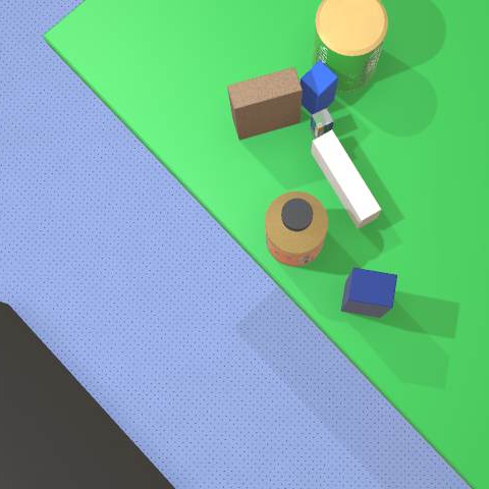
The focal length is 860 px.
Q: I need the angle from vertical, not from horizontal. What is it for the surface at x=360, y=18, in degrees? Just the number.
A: 90
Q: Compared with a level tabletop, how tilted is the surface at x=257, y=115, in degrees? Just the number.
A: 90
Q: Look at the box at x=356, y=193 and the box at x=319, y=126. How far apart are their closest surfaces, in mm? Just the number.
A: 6
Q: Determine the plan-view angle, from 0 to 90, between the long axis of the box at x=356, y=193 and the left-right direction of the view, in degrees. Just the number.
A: 60
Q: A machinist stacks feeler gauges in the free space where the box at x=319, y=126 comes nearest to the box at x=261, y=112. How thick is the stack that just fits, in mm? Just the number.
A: 13
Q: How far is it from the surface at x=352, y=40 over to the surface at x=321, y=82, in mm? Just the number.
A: 56
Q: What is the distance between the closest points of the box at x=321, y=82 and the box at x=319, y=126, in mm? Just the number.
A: 9
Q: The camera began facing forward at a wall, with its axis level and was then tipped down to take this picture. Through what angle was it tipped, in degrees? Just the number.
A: 80
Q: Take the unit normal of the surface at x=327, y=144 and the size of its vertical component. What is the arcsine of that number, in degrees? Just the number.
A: 90
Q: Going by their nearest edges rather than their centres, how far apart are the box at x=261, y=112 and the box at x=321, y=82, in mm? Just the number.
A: 6
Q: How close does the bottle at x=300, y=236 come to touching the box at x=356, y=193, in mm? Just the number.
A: 33
